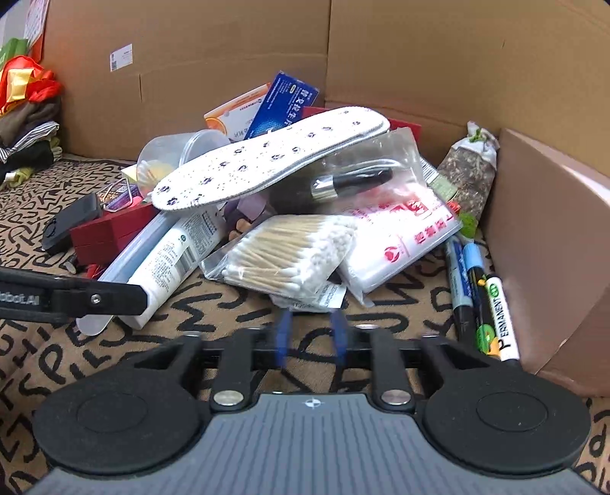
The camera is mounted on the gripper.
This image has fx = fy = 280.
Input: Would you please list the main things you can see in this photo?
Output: I can see an insole, a bag of cotton swabs, a white tube, several markers, a bag of dried herbs, a blue card, some plastic packaging, a red box, a pile of cloth, cardboard and a black and grey gripper.
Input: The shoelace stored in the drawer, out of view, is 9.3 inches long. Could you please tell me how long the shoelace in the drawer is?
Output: The shoelace in the drawer is 9.3 inches long.
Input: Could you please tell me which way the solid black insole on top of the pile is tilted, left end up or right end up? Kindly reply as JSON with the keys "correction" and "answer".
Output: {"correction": "The insole is not solid black; it is white with small dark marks.", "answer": "right end up"}
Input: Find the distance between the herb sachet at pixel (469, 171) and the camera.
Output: 257 millimeters from the camera.
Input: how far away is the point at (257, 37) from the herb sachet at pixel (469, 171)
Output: Best guess: 315 millimeters.
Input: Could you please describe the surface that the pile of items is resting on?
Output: The items are resting on a brown surface with a black squiggly pattern, with cardboard behind it.
